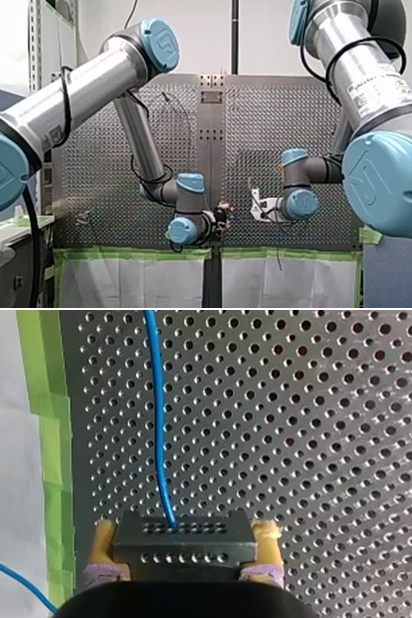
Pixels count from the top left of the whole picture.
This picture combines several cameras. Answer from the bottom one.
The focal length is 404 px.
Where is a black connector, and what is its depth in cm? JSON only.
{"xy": [184, 547], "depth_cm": 10.7}
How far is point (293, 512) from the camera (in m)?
0.388
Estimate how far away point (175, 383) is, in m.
0.377
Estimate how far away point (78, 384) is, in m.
0.412
